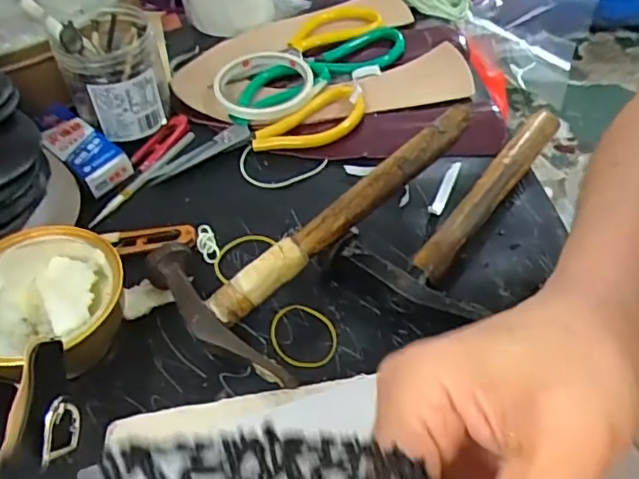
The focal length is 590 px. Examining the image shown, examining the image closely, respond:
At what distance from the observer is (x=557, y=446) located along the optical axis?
149 millimetres

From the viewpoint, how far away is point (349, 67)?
560 millimetres

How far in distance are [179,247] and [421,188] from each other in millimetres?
190

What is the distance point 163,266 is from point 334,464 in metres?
0.280

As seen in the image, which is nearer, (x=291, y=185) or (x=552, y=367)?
(x=552, y=367)

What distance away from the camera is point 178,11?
64.2 centimetres

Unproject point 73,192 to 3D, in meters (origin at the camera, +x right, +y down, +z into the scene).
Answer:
(-0.191, -0.036, 0.457)

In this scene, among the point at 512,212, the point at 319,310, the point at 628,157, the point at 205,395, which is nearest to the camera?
the point at 628,157

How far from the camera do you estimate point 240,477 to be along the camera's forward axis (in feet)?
0.388

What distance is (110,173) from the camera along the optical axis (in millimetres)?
467

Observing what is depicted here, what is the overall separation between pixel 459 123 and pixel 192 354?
0.233 metres

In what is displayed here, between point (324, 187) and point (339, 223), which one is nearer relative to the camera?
point (339, 223)

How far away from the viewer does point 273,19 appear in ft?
2.091

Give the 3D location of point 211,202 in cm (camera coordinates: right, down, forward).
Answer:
(-8.5, -2.9, 45.9)

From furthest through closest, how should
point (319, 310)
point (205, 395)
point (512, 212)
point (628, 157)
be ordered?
point (512, 212)
point (319, 310)
point (205, 395)
point (628, 157)

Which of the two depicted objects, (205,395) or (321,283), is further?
(321,283)

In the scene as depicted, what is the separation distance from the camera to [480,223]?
42.9 centimetres

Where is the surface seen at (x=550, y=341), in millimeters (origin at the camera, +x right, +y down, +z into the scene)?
(67, 29, 170)

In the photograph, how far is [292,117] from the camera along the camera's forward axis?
50.6 cm

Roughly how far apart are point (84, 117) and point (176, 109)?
0.079 m

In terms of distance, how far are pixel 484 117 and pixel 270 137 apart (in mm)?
207

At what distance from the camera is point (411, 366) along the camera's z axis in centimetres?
17.3

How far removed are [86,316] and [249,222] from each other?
0.142m
